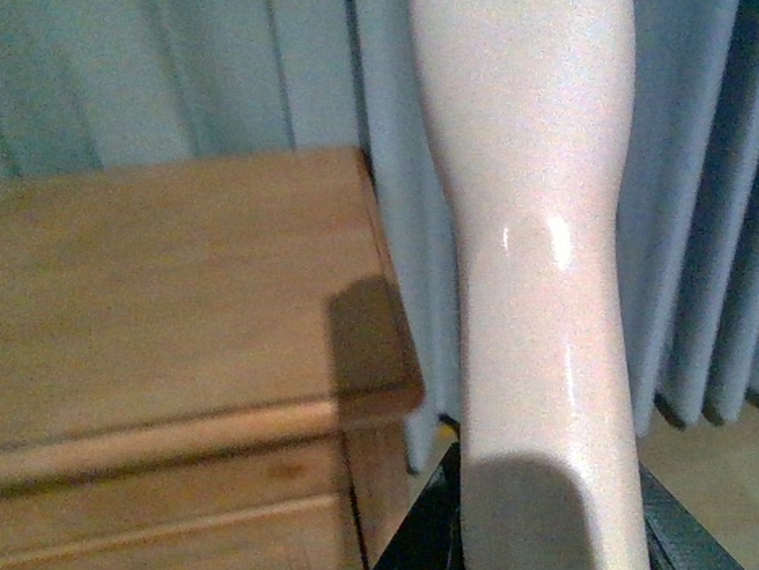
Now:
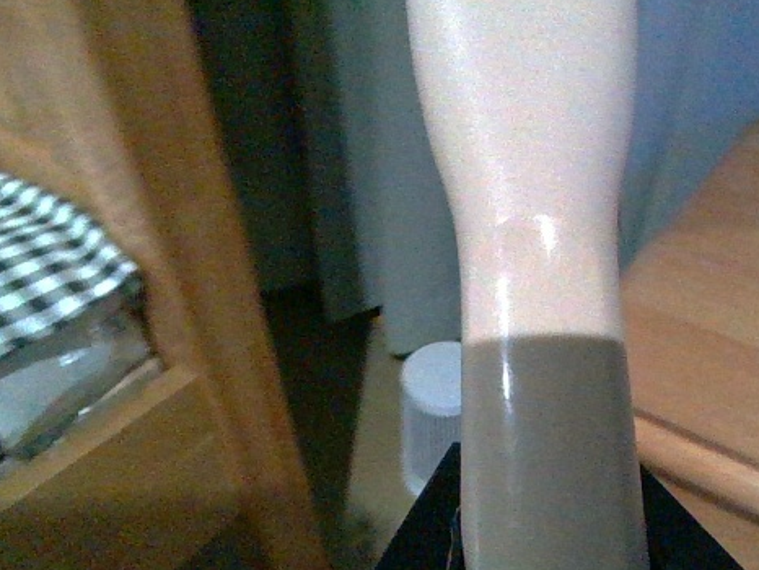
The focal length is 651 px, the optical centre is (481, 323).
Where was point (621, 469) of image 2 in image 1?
on the gripper
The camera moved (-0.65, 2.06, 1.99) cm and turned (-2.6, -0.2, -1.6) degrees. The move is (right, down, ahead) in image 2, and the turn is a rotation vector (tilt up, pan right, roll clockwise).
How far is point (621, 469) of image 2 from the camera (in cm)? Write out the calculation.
Match in image 1: it moves with the camera, so can't triangulate
Estimated depth ≈ 7.9 cm
